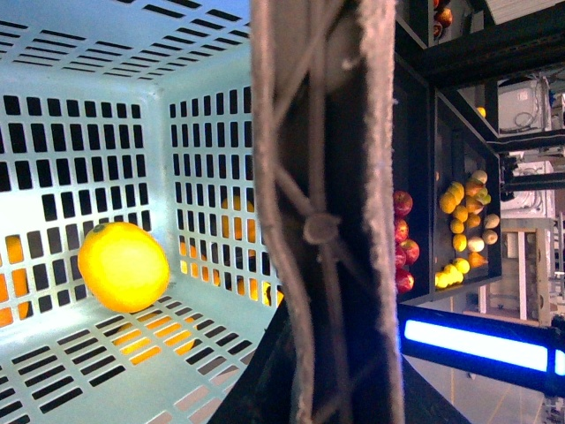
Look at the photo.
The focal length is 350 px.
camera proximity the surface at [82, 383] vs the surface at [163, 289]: the surface at [82, 383]
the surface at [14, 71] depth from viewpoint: 24.5 cm
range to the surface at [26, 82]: 25.1 cm
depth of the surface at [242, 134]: 28.3 cm
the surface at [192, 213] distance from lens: 33.9 cm
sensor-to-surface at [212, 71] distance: 27.9 cm
